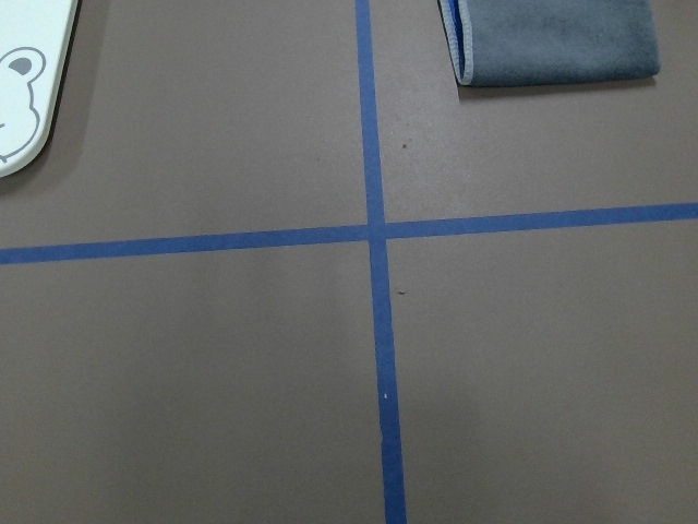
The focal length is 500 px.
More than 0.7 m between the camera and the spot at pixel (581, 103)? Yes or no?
no
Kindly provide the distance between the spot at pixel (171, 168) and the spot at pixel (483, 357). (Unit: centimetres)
roughly 21.6 cm
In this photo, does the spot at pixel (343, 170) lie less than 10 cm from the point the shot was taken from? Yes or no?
no
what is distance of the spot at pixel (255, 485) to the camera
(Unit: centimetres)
roughly 24.7 cm
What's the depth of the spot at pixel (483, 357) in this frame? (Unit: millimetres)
roughly 263 mm
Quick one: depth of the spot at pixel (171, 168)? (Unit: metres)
roughly 0.314 m
